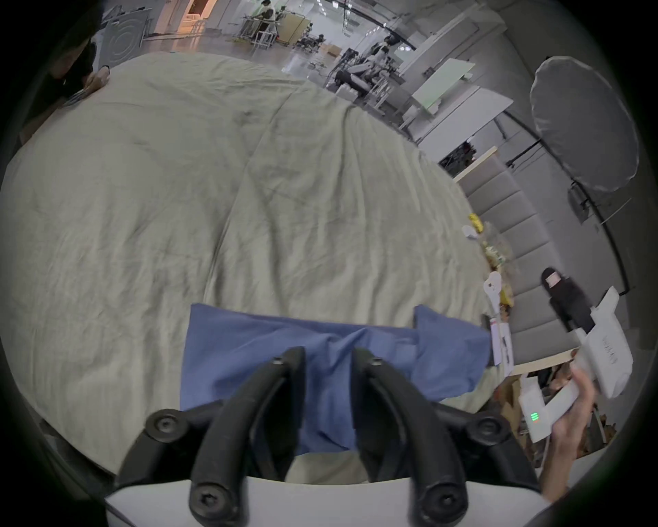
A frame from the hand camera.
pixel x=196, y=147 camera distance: 20 centimeters
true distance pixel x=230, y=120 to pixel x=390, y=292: 40 centimeters
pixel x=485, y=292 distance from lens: 54 centimeters
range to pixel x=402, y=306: 28 centimeters
